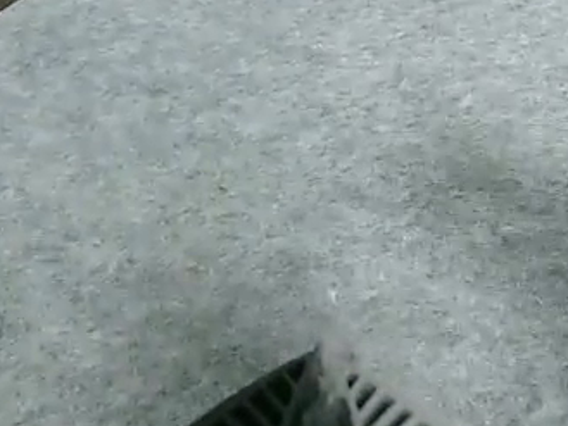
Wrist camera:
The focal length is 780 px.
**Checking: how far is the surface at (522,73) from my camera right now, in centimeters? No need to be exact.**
Roughly 31 cm.

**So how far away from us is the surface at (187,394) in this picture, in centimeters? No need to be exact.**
Its depth is about 24 cm.

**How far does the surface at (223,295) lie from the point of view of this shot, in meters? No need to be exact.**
Looks like 0.26 m.

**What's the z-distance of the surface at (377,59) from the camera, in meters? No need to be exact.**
0.33 m.

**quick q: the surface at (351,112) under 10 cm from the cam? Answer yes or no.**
No.

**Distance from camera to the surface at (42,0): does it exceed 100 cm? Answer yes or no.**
No.

